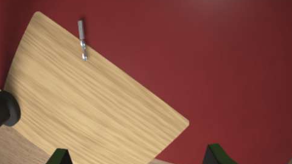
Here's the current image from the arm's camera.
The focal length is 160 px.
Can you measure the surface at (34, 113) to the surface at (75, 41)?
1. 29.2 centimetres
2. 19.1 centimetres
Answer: 2
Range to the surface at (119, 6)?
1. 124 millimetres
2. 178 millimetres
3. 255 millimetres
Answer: 3
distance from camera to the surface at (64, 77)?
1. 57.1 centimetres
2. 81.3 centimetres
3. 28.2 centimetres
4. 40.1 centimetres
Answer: 3
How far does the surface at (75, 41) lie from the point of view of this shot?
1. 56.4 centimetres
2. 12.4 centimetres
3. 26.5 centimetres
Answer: 3
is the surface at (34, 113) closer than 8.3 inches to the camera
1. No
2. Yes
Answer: 1
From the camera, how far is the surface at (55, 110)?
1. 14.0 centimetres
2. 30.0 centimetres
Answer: 2
